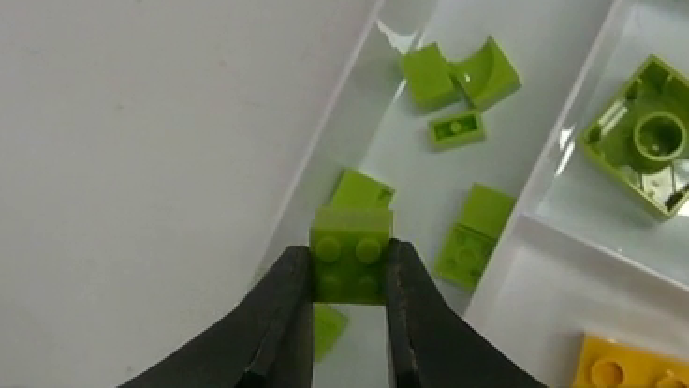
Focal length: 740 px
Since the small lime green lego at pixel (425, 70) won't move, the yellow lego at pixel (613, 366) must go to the left in the image to meet it.
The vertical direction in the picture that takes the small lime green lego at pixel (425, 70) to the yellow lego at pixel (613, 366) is down.
